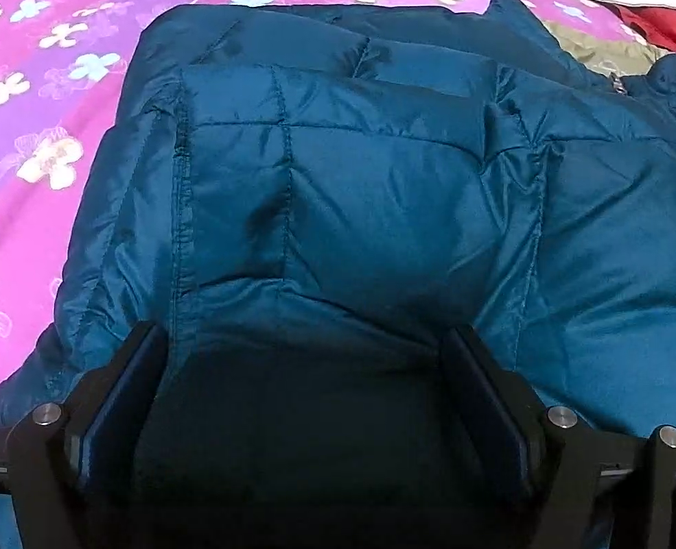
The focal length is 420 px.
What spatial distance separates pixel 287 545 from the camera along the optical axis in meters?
0.08

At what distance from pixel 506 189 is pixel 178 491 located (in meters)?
0.12

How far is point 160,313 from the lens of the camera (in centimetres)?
10.8

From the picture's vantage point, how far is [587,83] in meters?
0.21

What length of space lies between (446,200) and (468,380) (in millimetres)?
50

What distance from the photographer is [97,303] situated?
0.11 m

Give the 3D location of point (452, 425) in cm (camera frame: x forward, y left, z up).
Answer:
(10.7, -3.1, -4.1)

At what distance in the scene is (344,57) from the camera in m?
0.16

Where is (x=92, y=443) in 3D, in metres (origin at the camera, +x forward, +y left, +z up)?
(0.061, 0.042, -0.031)

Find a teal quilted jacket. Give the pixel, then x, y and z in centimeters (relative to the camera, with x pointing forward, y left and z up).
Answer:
(377, 190), at (11.1, -1.1, 2.2)

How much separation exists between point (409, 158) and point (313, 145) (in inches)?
1.04

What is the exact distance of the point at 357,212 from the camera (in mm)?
111

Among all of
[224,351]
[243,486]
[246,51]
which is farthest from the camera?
[246,51]

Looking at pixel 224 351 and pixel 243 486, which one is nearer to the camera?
pixel 243 486

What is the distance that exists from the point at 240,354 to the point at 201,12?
0.15 meters

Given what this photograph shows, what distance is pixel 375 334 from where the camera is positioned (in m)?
0.12

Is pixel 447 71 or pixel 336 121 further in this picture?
pixel 447 71

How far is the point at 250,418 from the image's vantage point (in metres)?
0.10
